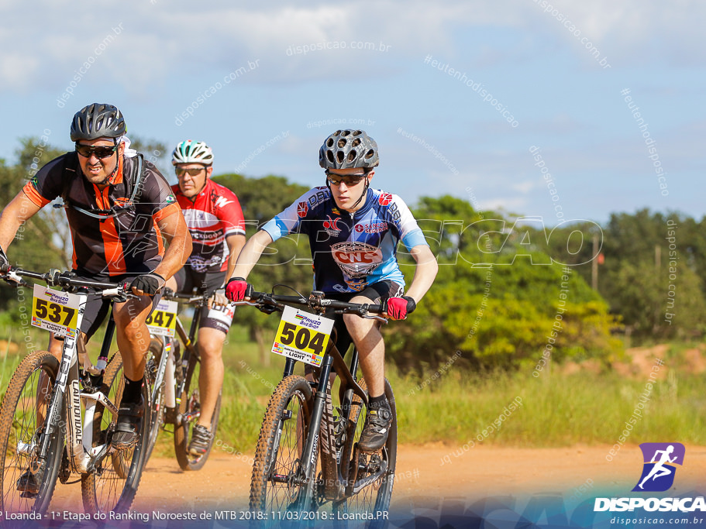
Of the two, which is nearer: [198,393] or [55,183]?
[55,183]

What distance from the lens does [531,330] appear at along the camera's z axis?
41.2 meters

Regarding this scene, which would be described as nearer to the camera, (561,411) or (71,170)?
(71,170)

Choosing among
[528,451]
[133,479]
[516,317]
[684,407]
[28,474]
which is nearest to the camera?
[28,474]

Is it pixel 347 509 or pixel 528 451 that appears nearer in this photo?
pixel 347 509

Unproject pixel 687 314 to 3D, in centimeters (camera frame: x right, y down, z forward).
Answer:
(1293, 192, 5884)

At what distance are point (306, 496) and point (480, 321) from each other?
32008 mm

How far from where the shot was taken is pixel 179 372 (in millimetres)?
12838

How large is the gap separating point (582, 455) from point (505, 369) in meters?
22.4

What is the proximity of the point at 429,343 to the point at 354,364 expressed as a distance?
102 ft

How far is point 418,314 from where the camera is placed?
129 feet

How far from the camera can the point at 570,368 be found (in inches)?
1914

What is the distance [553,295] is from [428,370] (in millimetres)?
10700

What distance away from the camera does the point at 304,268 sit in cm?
7068

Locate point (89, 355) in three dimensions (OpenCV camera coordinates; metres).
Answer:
(-1.67, 0.58, 9.63)

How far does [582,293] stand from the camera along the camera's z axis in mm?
48595

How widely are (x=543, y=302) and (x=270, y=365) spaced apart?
2471 cm

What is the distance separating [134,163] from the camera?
959 centimetres

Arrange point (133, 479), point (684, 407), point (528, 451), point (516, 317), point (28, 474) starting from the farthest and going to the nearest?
point (516, 317) > point (684, 407) > point (528, 451) > point (133, 479) > point (28, 474)

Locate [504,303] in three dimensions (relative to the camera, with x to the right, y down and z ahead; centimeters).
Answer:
(410, 105, 4108)

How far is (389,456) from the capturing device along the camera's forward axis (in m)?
9.79

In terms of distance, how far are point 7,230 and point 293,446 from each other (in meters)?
2.18

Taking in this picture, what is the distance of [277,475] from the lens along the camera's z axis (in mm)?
7705
